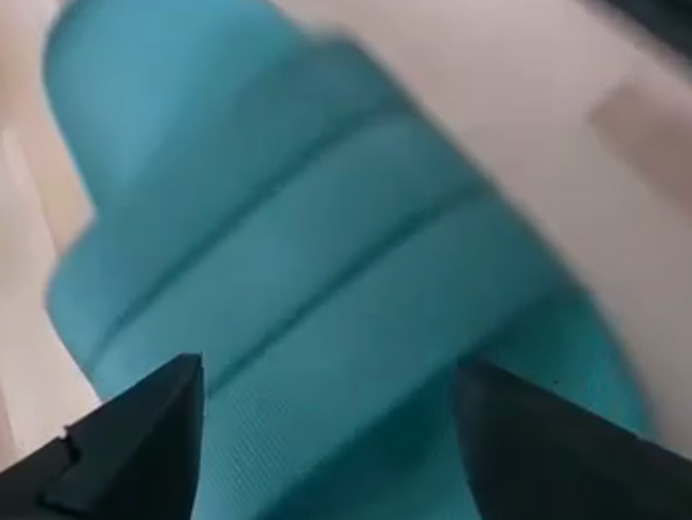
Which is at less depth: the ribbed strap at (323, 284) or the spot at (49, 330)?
the ribbed strap at (323, 284)
